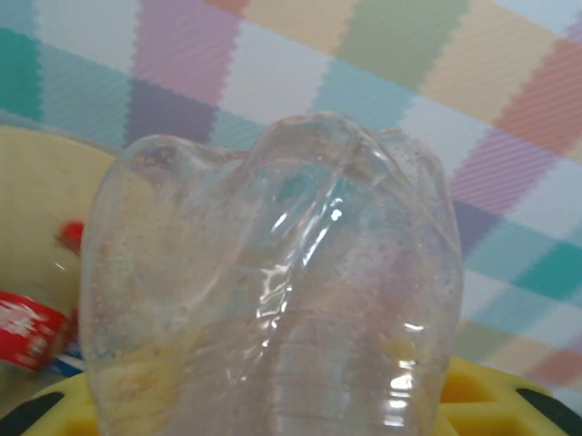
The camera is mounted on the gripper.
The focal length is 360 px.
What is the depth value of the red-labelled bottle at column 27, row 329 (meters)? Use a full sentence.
The distance from the camera to the red-labelled bottle at column 27, row 329 is 0.277 m.
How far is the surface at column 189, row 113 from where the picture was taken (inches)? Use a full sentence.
From where the picture was taken, the surface at column 189, row 113 is about 14.4 in away.
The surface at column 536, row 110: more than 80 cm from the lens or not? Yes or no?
no
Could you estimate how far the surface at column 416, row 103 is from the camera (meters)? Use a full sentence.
The surface at column 416, row 103 is at a depth of 0.346 m.
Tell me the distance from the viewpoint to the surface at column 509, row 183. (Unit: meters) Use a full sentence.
Measured from the camera, the surface at column 509, row 183 is 0.393 m away.
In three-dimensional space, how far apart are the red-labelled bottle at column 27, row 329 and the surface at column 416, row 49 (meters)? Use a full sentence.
Taking depth into account, the red-labelled bottle at column 27, row 329 and the surface at column 416, row 49 are 0.401 m apart.
